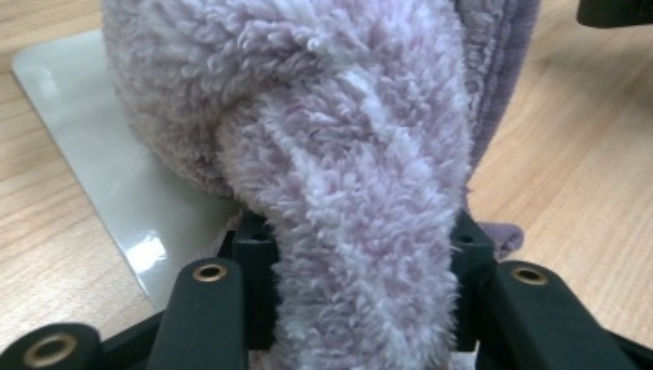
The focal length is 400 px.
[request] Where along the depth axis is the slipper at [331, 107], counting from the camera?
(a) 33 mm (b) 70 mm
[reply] (b) 70 mm
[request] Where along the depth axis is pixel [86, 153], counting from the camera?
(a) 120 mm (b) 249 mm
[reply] (a) 120 mm
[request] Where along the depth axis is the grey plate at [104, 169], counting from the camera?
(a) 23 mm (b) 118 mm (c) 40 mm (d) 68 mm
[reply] (b) 118 mm
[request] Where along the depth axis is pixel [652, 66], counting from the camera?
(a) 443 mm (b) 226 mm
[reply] (b) 226 mm
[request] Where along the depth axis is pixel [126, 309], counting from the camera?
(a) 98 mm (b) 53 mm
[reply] (a) 98 mm
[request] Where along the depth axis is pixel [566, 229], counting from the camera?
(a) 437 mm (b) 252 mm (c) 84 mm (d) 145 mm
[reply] (d) 145 mm
